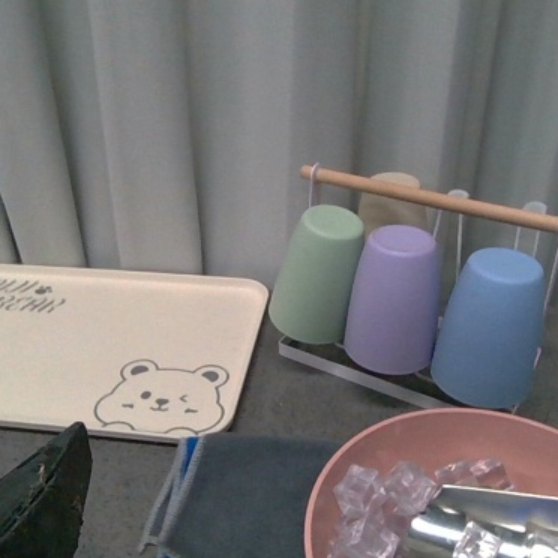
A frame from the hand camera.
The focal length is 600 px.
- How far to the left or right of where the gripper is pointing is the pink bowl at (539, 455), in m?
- right 0.156 m
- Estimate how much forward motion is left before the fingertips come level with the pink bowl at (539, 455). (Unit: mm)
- 199 mm
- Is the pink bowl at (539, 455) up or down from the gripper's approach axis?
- down
